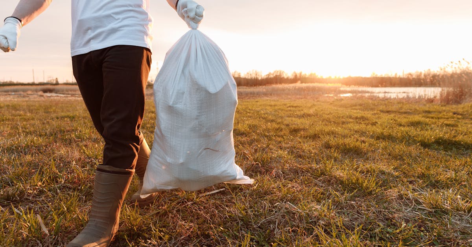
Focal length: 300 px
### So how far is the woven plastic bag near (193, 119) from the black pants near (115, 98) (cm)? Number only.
35.0

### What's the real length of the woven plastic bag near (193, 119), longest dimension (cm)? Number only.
76.7

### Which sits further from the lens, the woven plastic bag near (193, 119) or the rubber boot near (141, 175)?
rubber boot

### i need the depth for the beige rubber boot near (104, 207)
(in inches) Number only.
52.6

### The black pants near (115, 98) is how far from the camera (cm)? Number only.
129.3

